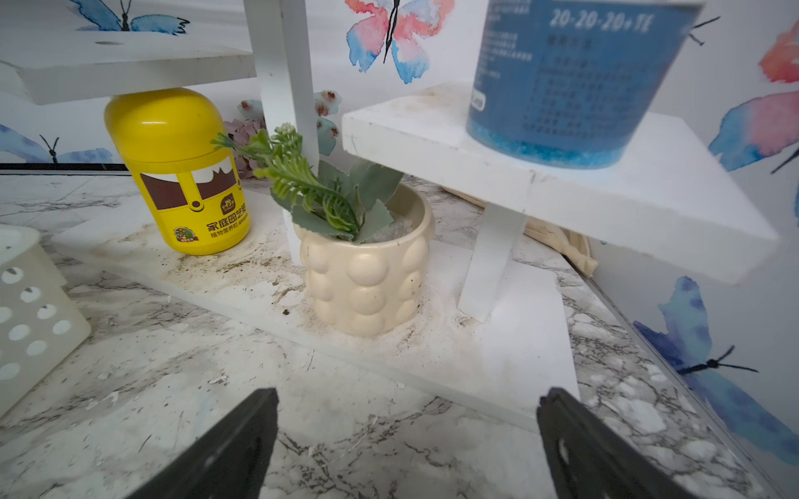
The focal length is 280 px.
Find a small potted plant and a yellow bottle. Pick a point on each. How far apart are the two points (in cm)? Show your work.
Small potted plant: at (364, 227), depth ≈ 16.2 cm
Yellow bottle: at (162, 125), depth ≈ 18.8 cm
Offset in the image plane ≈ 15.5 cm
Depth offset = 18.8 - 16.2 = 2.6 cm
Total distance = √(offset in the image plane² + depth offset²) = √(15.5² + 2.6²) = 15.7 cm
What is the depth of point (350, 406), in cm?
18.6
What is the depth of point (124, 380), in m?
0.18
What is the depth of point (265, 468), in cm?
9.5
